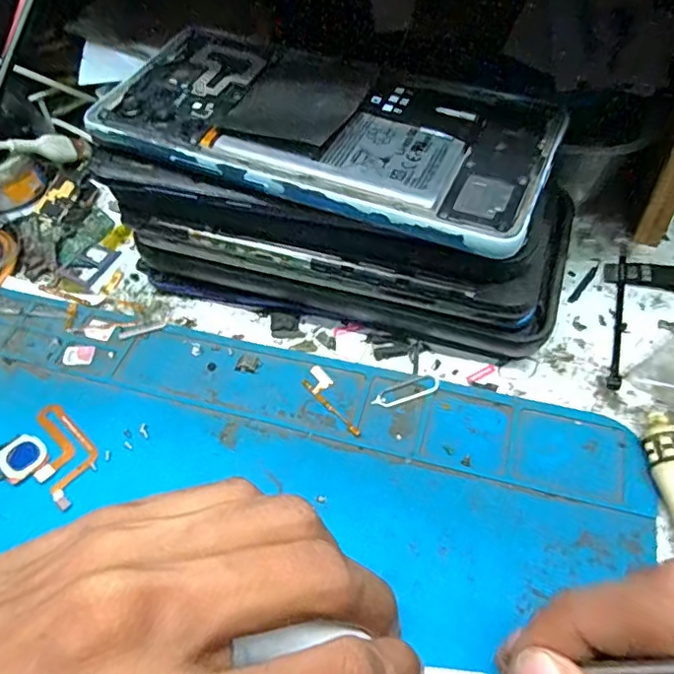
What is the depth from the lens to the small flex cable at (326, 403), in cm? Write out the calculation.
Edge pixels: (304, 379), (359, 436)
Actual span parallel to the image plane ≈ 3.0 cm
Apparent span = sqrt((359 - 304)^2 + (436 - 379)^2) = 79 px
Focal length ≈ 570 px
Distance = focal length * actual span / apparent span = 570 * 3.0 / 79 = 21.6 cm
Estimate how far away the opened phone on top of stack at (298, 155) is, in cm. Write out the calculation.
Edge pixels: (122, 82), (544, 188)
Actual span parallel to the image plane ≈ 15.2 cm
Apparent span = sqrt((544 - 122)^2 + (188 - 82)^2) = 435 px
Distance = focal length * actual span / apparent span = 570 * 15.2 / 435 = 19.9 cm
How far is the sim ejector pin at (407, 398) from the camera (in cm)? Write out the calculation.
Edge pixels: (372, 405), (439, 380)
Actual span parallel to the image plane ≈ 2.7 cm
Apparent span = sqrt((439 - 372)^2 + (405 - 380)^2) = 72 px
Distance = focal length * actual span / apparent span = 570 * 2.7 / 72 = 21.4 cm
